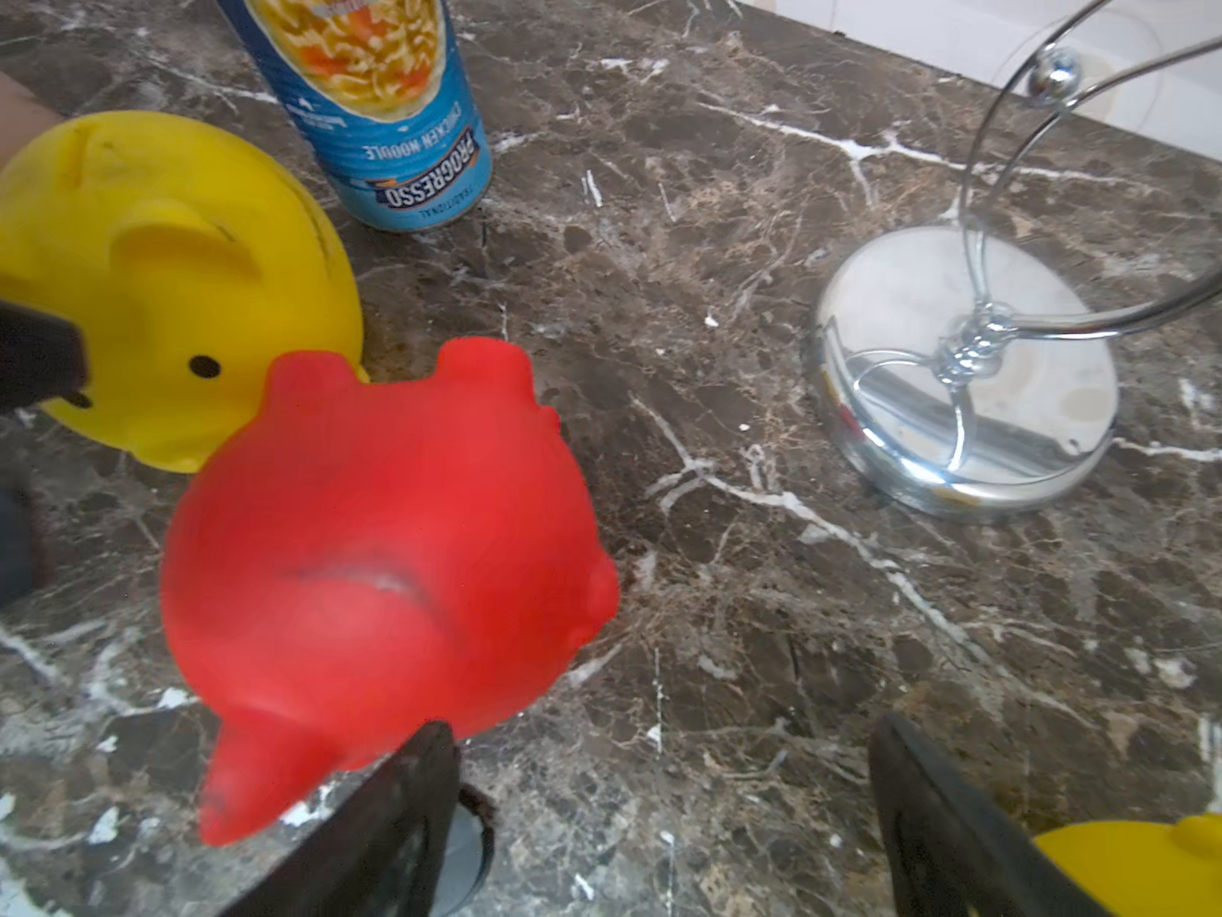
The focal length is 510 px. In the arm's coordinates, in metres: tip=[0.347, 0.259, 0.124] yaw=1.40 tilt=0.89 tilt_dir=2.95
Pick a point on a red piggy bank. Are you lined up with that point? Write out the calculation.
Red piggy bank: pixel (388, 571)
Going straight down, the gripper lands at: (656, 727)
Error right in the image: about -0.065 m
Error up in the image: about 0.032 m
Image right, in the arm's axes = (cos(yaw), sin(yaw)) = (cos(1.40), sin(1.40)) = (0.170, 0.985)
Image up, in the arm's axes = (-sin(yaw), cos(yaw)) = (-0.985, 0.170)
Move = error right * image right + error up * image up = -0.065 * (0.170, 0.985) + 0.032 * (-0.985, 0.170) = (-0.043, -0.059) m
New position = tip + move = (0.347, 0.259) + (-0.043, -0.059) = (0.304, 0.200) m
Distance to move = sqrt((-0.043)^2 + (-0.059)^2) = 0.073 m
Lined up (within 0.02 m)? 0.073 >= 0.02, so no
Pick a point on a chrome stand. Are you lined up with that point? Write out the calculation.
Chrome stand: pixel (964, 361)
Going straight down, the gripper lands at: (656, 727)
Error right in the image: about 0.136 m
Error up in the image: about 0.141 m
Image right, in the arm's axes = (cos(yaw), sin(yaw)) = (cos(1.40), sin(1.40)) = (0.170, 0.985)
Image up, in the arm's axes = (-sin(yaw), cos(yaw)) = (-0.985, 0.170)
Move = error right * image right + error up * image up = 0.136 * (0.170, 0.985) + 0.141 * (-0.985, 0.170) = (-0.116, 0.158) m
New position = tip + move = (0.347, 0.259) + (-0.116, 0.158) = (0.231, 0.417) m
Distance to move = sqrt((-0.116)^2 + 0.158^2) = 0.196 m
Lined up (within 0.02 m)? 0.196 >= 0.02, so no
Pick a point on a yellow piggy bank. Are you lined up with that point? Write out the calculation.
Yellow piggy bank: pixel (149, 231)
Going straight down, the gripper lands at: (656, 727)
Error right in the image: about -0.141 m
Error up in the image: about 0.114 m
Image right, in the arm's axes = (cos(yaw), sin(yaw)) = (cos(1.40), sin(1.40)) = (0.170, 0.985)
Image up, in the arm's axes = (-sin(yaw), cos(yaw)) = (-0.985, 0.170)
Move = error right * image right + error up * image up = -0.141 * (0.170, 0.985) + 0.114 * (-0.985, 0.170) = (-0.136, -0.120) m
New position = tip + move = (0.347, 0.259) + (-0.136, -0.120) = (0.211, 0.139) m
Distance to move = sqrt((-0.136)^2 + (-0.120)^2) = 0.181 m
Lined up (within 0.02 m)? 0.181 >= 0.02, so no
